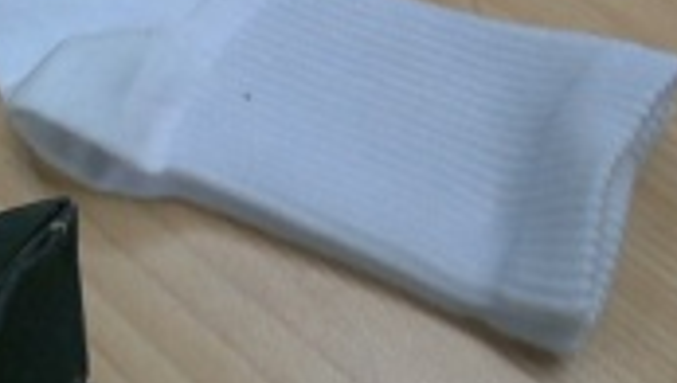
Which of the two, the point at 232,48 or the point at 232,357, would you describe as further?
the point at 232,48

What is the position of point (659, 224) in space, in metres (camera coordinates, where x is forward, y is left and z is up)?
(0.195, -0.073, -0.008)

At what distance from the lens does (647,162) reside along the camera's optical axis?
203 mm

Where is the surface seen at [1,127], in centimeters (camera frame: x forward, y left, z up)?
(21.6, 8.5, 1.6)

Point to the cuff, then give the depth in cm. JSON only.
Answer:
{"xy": [565, 197], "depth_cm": 17.2}

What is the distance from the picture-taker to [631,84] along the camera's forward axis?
18.3 centimetres

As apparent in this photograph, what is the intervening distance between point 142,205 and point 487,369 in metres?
0.088

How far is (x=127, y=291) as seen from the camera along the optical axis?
191 millimetres

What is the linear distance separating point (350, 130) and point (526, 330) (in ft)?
0.201

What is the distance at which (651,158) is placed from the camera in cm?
20.4

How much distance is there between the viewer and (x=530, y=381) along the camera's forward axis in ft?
0.584

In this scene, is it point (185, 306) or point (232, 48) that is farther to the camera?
point (232, 48)

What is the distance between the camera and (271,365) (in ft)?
0.596

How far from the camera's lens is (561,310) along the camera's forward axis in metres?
0.162

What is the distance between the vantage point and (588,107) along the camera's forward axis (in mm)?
180

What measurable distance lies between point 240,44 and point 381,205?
5.7 centimetres

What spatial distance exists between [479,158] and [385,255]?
3.2cm
